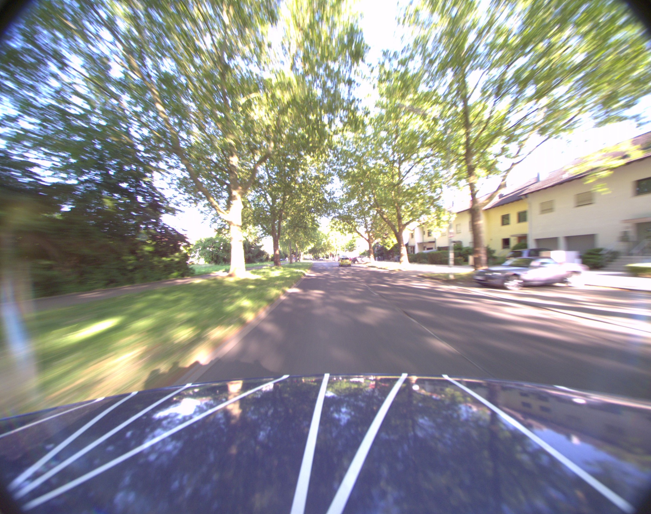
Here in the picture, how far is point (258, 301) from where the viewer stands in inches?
322

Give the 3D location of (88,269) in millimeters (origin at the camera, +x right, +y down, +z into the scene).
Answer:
(-11997, 651, 11727)

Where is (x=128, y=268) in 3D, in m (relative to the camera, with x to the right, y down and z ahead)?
(-12.20, 0.76, 14.35)

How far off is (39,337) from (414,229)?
46356 millimetres

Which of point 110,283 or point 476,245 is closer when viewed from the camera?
point 476,245

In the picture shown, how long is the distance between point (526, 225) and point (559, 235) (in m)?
4.92

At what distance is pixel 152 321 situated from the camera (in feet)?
18.8

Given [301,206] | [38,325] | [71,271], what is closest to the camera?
[38,325]

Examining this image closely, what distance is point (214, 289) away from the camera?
1116cm

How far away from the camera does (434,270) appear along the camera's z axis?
65.8ft

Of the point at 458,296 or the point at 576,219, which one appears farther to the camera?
the point at 576,219

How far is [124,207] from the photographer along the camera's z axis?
14.1 meters

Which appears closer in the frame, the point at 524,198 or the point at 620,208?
the point at 620,208

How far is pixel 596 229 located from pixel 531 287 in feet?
47.0

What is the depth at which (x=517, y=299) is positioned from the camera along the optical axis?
7900 mm

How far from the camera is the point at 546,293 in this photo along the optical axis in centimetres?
874

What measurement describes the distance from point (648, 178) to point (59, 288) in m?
32.3

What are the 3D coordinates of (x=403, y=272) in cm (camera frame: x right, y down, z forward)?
(689, 135, 2021)

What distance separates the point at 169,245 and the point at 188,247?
181 centimetres

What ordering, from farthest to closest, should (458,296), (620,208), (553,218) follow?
1. (553,218)
2. (620,208)
3. (458,296)

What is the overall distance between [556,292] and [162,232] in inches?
912

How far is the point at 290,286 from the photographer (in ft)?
39.9

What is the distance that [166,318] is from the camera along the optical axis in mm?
5937
